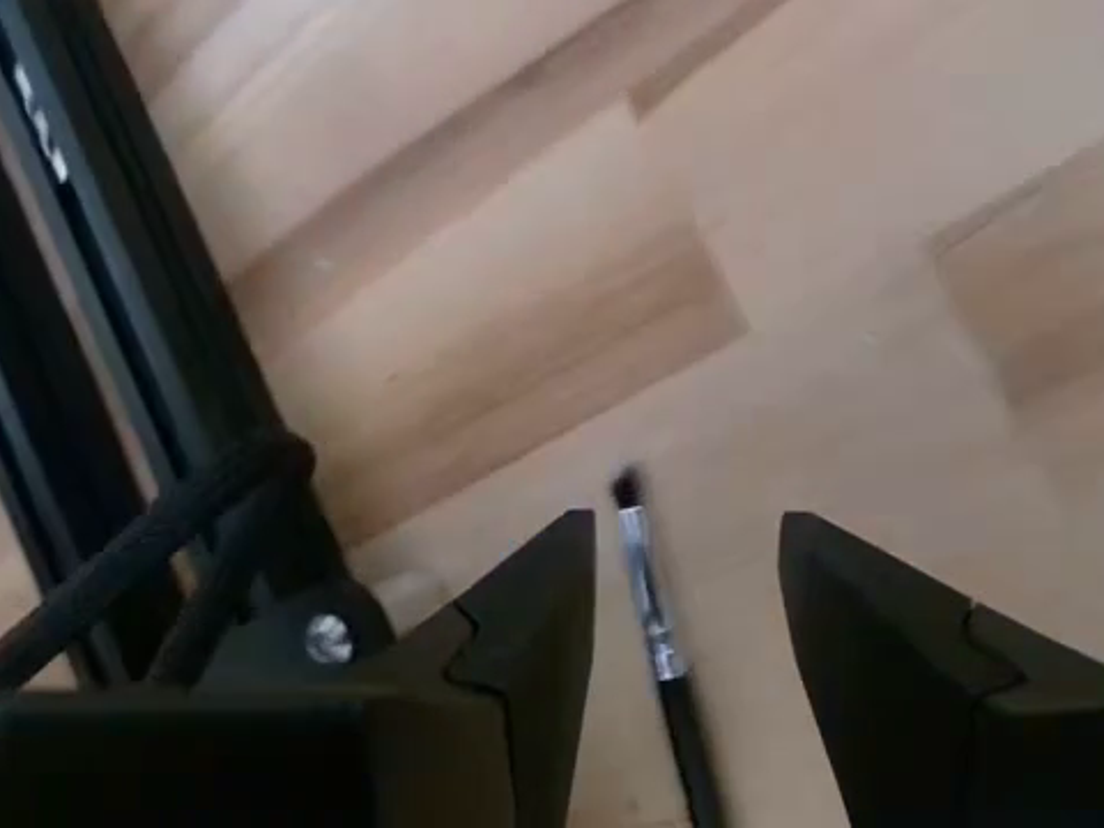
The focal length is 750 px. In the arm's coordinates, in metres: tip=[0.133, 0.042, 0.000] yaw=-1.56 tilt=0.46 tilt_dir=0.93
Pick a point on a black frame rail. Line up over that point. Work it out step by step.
Black frame rail: at (164, 330)
Where the gripper would land: (723, 526)
Error right in the picture ≈ -0.121 m
Error up in the picture ≈ 0.035 m
Picture right, in the arm's axes = (cos(yaw), sin(yaw)) = (cos(-1.56), sin(-1.56)) = (0.011, -1.000)
Picture up, in the arm's axes = (-sin(yaw), cos(yaw)) = (1.000, 0.011)
Move = error right * picture right + error up * picture up = -0.121 * (0.011, -1.000) + 0.035 * (1.000, 0.011) = (0.034, 0.121) m
Goal = tip + move = (0.133, 0.042) + (0.034, 0.121) = (0.167, 0.163) m
Distance to move = sqrt(0.034^2 + 0.121^2) = 0.126 m
Lined up to begin with (within 0.02 m)? 0.126 >= 0.02, so no
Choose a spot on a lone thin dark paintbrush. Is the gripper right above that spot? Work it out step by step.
Lone thin dark paintbrush: at (654, 622)
Where the gripper would land: (723, 526)
Error right in the picture ≈ -0.013 m
Error up in the picture ≈ -0.019 m
Picture right, in the arm's axes = (cos(yaw), sin(yaw)) = (cos(-1.56), sin(-1.56)) = (0.011, -1.000)
Picture up, in the arm's axes = (-sin(yaw), cos(yaw)) = (1.000, 0.011)
Move = error right * picture right + error up * picture up = -0.013 * (0.011, -1.000) + (-0.019) * (1.000, 0.011) = (-0.019, 0.013) m
Goal = tip + move = (0.133, 0.042) + (-0.019, 0.013) = (0.114, 0.055) m
Distance to move = sqrt((-0.019)^2 + 0.013^2) = 0.023 m
Lined up (within 0.02 m)? 0.023 >= 0.02, so no
